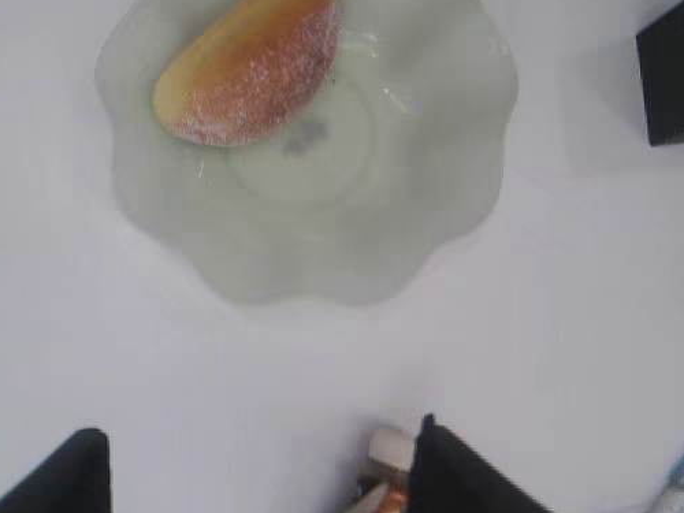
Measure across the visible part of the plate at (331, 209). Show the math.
True span ~ 20.1 cm
Opposite edges: (114, 147), (502, 147)
Span in the image = 502 - 114 = 388 px
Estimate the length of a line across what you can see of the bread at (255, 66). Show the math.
True span ~ 6.2 cm
Opposite edges: (217, 22), (296, 113)
Span in the image = sqrt((296 - 217)**2 + (113 - 22)**2) = 121 px
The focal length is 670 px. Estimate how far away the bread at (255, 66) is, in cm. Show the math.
Depth = focal length * true span / span in the image = 670 * 6.2 / 121 = 34.3 cm
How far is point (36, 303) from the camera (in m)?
0.392
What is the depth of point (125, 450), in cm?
39.0
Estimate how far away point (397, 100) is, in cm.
39.8
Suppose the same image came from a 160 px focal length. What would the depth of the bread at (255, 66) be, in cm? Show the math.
Depth = focal length * true span / span in the image = 160 * 6.2 / 121 = 8.2 cm
